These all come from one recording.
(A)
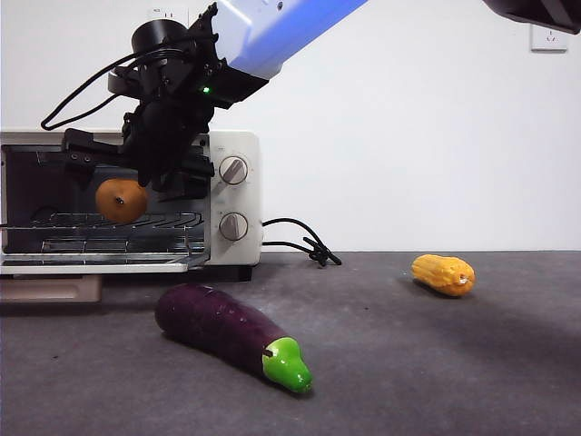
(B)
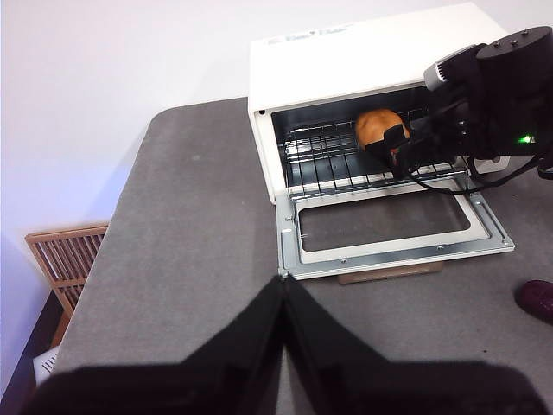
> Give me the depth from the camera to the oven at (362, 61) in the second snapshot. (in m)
0.531 m.
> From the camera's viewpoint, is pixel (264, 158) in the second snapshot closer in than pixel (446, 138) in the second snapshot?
No.
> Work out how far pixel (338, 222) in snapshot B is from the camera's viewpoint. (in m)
0.607 m.
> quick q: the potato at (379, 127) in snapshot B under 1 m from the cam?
Yes.
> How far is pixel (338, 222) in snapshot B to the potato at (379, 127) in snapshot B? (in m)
0.157 m.
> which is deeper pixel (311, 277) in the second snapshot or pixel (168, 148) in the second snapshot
Pixel (168, 148) in the second snapshot.
